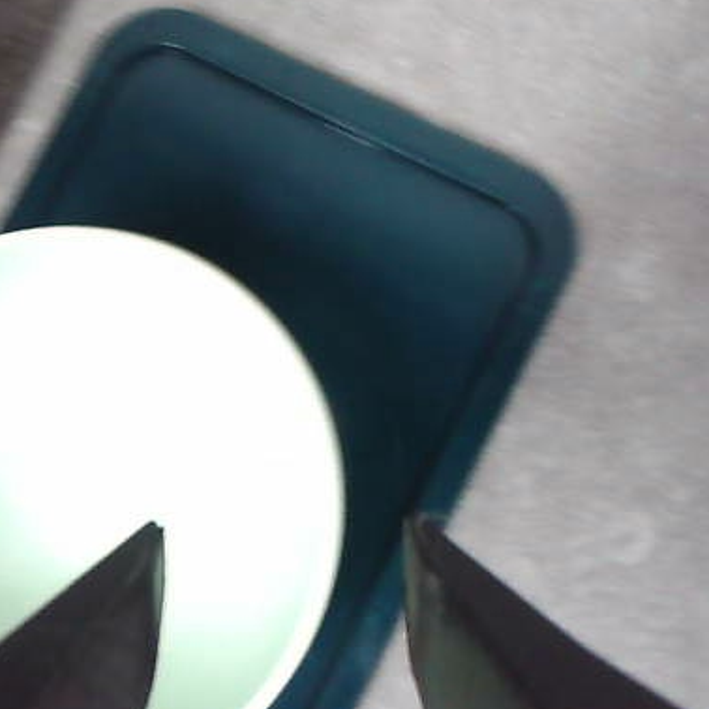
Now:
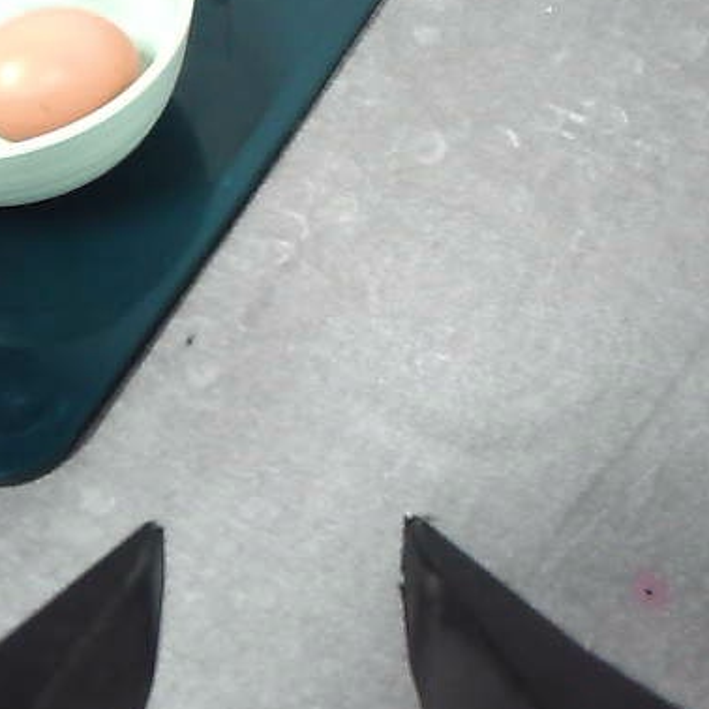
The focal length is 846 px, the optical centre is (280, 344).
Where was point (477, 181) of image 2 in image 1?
[691, 591]
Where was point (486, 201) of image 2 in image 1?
[703, 623]
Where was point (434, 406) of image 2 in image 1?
out of view
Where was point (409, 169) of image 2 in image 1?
[602, 574]
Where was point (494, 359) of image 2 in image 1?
out of view
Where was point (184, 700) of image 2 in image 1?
out of view
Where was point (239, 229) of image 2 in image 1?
[387, 669]
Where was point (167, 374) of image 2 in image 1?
out of view
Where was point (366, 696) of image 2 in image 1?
out of view
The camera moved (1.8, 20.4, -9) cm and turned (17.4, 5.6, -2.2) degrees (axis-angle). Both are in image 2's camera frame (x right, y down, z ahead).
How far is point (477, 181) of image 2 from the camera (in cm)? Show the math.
Same point in image 1: (691, 591)
Lens distortion: small
Without the rotation = (691, 591) rotated by (-17.4, -5.6, 2.2) degrees = (630, 905)
Disparity in y = 905 - 181 = 724 px
Pixels from centre = 905 - 344 = 561 px
Depth = (focal length * move down - pixels from centre * move ahead) / disparity = (846 * 20.4 - 561 * (-9)) / 724 = (17258.4 - (-5049)) / 724 = 22307.4 / 724 = 30.8 cm
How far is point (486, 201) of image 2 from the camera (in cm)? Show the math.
Same point in image 1: (703, 623)
Lens distortion: small
Without the rotation = (703, 623) rotated by (-17.4, -5.6, 2.2) degrees = (646, 946)
Disparity in y = 946 - 201 = 745 px
Pixels from centre = 946 - 344 = 602 px
Depth = (focal length * move down - pixels from centre * move ahead) / disparity = (846 * 20.4 - 602 * (-9)) / 745 = (17258.4 - (-5418)) / 745 = 22676.4 / 745 = 30.4 cm
